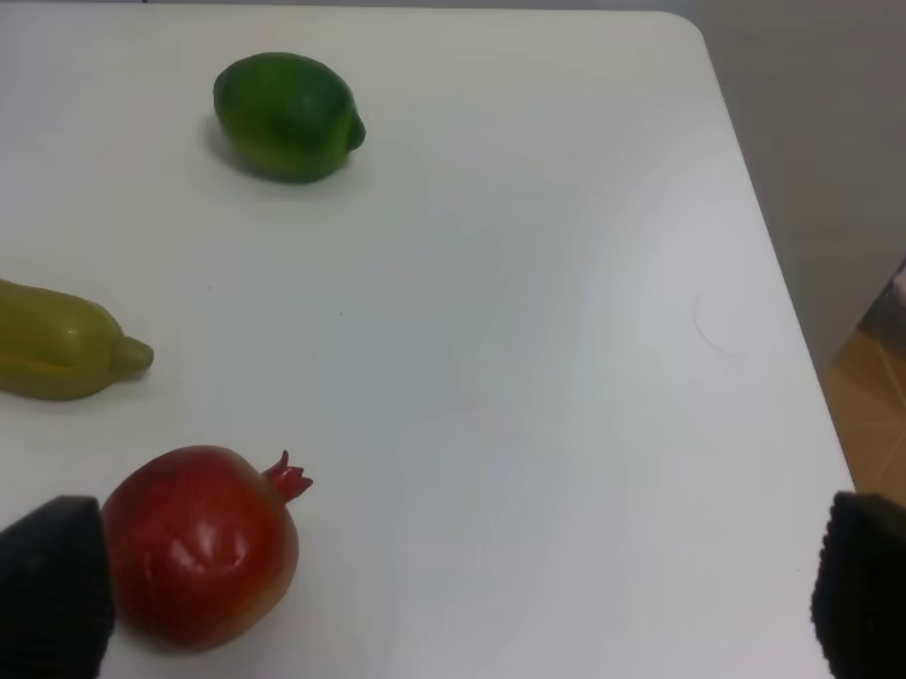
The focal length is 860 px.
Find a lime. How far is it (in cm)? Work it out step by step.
Location: (288, 118)
Endpoints: (265, 52), (312, 181)
Size in pixels = √((312 − 265)² + (181 − 52)²) = 137 px
True size ≈ 7.9 cm
Distance from the camera = focal length × true size / size in pixels = 860 × 7.9 / 137 = 49.6 cm
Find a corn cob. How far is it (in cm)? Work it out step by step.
Location: (58, 340)
Endpoints: (59, 401), (81, 299)
Size in pixels = √((81 − 59)² + (401 − 299)²) = 104 px
True size ≈ 5.2 cm
Distance from the camera = focal length × true size / size in pixels = 860 × 5.2 / 104 = 43.0 cm
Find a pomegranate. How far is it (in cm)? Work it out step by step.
Location: (198, 545)
Endpoints: (194, 652), (210, 446)
Size in pixels = √((210 − 194)² + (652 − 446)²) = 207 px
True size ≈ 7.6 cm
Distance from the camera = focal length × true size / size in pixels = 860 × 7.6 / 207 = 31.6 cm
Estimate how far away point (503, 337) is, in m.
0.476
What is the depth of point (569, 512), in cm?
41.0
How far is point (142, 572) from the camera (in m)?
0.303
